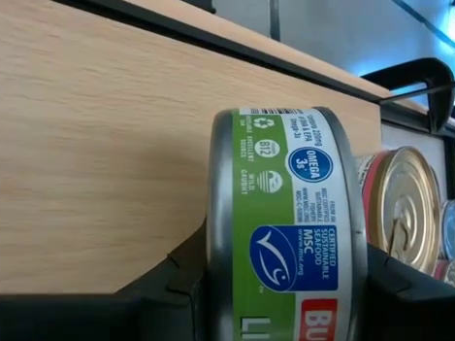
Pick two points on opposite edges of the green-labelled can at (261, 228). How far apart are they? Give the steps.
Real size ≈ 3.4 cm
Endpoints: (206, 228), (364, 228)
Size in pixels = 364 - 206 = 158 px
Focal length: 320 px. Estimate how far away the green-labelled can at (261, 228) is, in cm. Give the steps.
Distance = focal length · real size / size in pixels = 320 · 3.4 / 158 = 6.9 cm
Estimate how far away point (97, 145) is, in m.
0.112
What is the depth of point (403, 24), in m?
2.360
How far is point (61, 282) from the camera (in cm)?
10.3
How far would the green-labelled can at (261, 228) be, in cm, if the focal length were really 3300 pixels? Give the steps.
Distance = focal length · real size / size in pixels = 3300 · 3.4 / 158 = 71.0 cm
